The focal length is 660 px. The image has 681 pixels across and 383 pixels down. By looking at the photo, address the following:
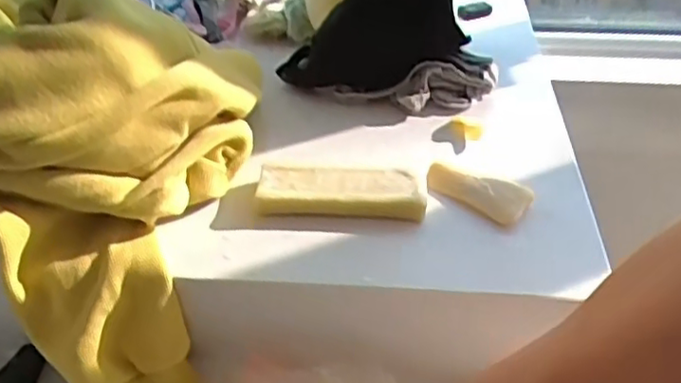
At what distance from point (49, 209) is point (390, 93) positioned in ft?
1.093

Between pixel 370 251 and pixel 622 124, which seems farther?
pixel 622 124

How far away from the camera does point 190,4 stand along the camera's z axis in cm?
80.9

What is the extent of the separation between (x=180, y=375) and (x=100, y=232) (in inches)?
4.66

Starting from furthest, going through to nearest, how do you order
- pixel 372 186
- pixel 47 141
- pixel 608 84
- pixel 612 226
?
1. pixel 612 226
2. pixel 608 84
3. pixel 372 186
4. pixel 47 141

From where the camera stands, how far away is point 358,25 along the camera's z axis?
63.1 cm

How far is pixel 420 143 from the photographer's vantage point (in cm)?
59.3

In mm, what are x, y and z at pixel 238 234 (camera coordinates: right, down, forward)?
(-76, 32, 495)

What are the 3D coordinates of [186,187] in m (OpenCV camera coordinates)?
(-0.116, -0.003, 0.498)

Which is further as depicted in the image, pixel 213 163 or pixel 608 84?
pixel 608 84

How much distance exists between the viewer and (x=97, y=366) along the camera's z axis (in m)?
0.454

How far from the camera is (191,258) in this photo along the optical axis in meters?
0.471

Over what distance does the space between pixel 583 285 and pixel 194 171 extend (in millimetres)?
294

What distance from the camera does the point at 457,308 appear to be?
1.490 feet

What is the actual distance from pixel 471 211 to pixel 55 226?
306mm

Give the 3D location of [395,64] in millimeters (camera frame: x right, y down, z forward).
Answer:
(54, -126, 659)

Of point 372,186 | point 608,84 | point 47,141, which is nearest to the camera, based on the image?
point 47,141

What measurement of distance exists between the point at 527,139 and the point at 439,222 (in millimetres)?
713

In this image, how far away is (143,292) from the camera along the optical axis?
0.463 metres

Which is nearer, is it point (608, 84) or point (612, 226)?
point (608, 84)

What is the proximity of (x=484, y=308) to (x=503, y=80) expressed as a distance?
0.920 feet

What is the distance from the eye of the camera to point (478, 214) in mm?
505

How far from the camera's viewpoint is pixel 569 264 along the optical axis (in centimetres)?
47.0
